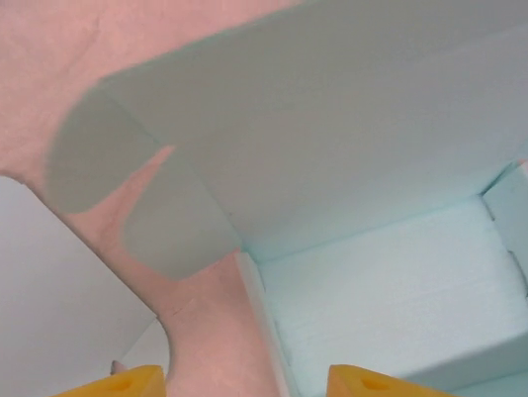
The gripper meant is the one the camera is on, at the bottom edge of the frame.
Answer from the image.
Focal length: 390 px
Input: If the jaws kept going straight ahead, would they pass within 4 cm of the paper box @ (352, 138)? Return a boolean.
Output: False
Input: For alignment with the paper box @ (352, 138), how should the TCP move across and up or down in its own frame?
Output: Right: 3.6 cm / up: 4.5 cm
